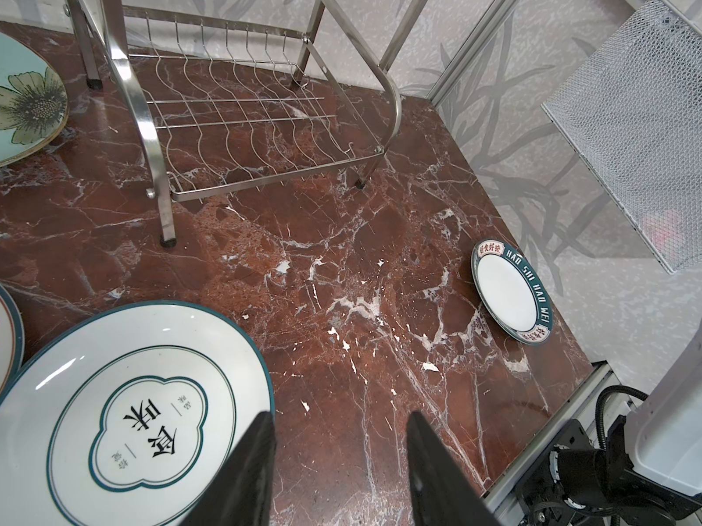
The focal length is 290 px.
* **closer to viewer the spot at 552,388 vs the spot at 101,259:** The spot at 101,259.
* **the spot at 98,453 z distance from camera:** 23.0 centimetres.
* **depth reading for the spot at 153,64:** 42.8 centimetres.
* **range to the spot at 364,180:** 51.3 centimetres.
